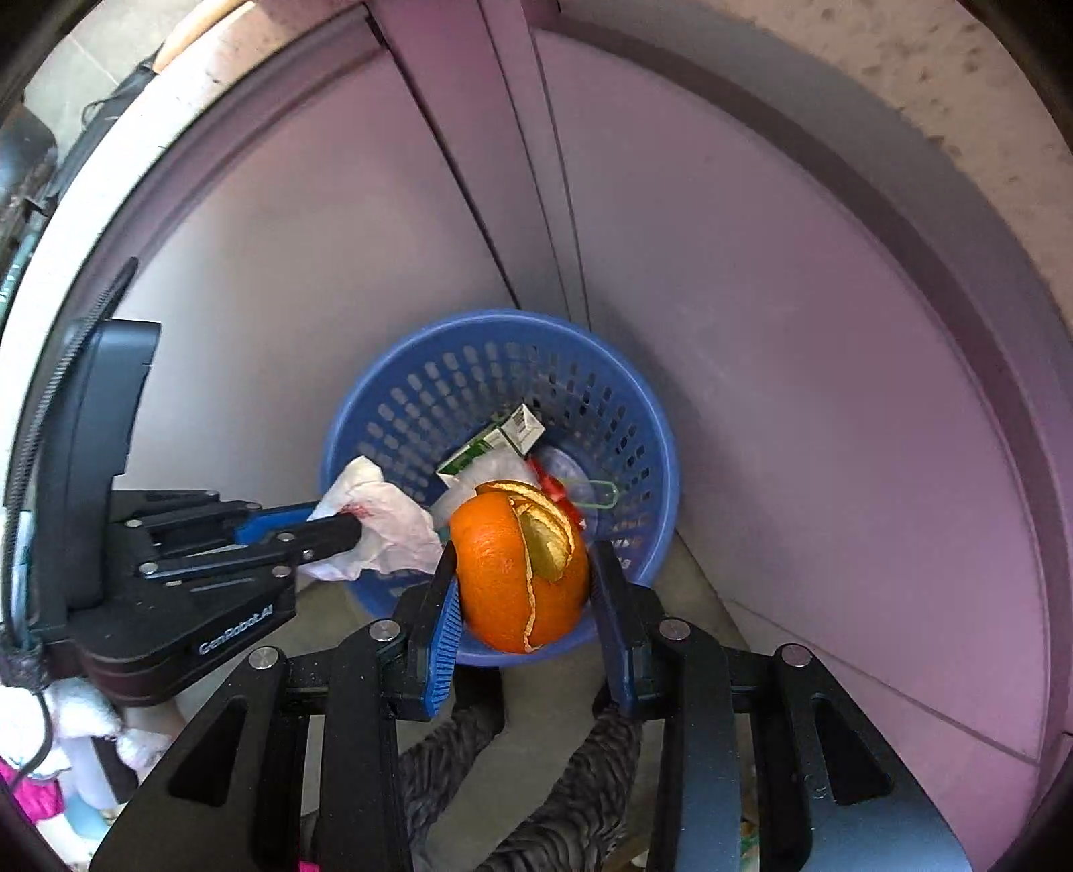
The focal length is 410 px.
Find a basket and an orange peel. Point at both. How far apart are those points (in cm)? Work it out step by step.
Basket: at (376, 376), depth ~ 29.1 cm
Orange peel: at (500, 577), depth ~ 9.7 cm
Difference in the image plane ~ 13.6 cm
Depth difference = 29.1 - 9.7 = 19.4 cm
Distance = sqrt(difference in the image plane**2 + depth difference**2) = sqrt(13.6**2 + 19.4**2) = 23.7 cm
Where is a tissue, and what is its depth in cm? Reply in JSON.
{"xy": [393, 517], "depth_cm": 18.2}
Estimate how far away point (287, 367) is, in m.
0.277
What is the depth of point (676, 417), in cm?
31.5
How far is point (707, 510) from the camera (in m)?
0.387
